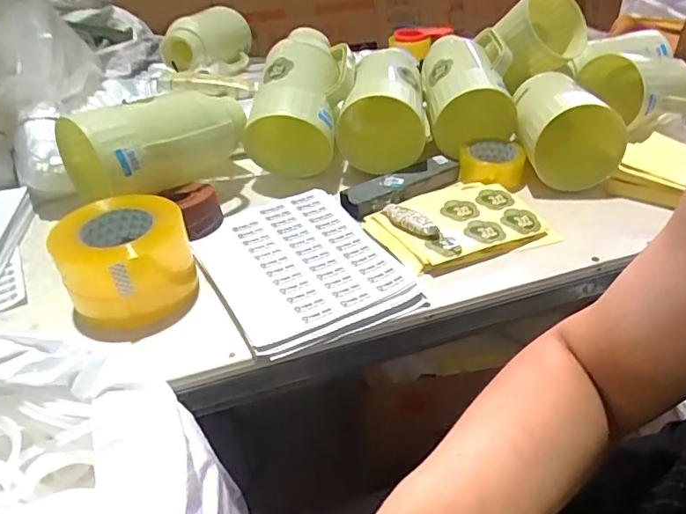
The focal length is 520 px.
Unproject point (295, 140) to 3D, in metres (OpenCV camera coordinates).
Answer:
(-0.077, -0.191, 0.863)

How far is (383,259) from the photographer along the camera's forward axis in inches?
25.43

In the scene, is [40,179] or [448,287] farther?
[40,179]

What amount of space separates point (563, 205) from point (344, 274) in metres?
0.360

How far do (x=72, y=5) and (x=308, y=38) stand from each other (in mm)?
1981

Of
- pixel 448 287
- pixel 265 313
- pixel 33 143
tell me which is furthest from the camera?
pixel 33 143

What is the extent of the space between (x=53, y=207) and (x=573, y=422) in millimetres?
807

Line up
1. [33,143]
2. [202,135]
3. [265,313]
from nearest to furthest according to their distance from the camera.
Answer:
[265,313] < [202,135] < [33,143]

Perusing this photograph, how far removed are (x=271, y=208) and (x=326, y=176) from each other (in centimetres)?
15.7

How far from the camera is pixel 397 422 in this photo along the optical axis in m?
0.882

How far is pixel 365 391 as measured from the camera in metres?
0.852

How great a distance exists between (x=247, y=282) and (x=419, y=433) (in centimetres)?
45.2

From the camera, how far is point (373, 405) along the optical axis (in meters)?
0.867

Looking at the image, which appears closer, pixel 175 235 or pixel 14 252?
pixel 175 235

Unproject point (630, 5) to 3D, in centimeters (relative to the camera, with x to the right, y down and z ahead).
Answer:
(77.3, -67.4, 135.2)

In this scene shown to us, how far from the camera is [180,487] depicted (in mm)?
347

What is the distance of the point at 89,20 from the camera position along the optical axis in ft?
7.551

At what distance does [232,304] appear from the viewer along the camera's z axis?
596 millimetres

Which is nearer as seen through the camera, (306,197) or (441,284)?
(441,284)

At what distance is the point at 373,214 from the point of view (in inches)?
29.00

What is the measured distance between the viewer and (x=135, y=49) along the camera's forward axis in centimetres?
169.2

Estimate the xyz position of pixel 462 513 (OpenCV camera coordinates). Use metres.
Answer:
(0.066, 0.142, 0.284)

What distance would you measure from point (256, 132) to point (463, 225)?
0.346 m
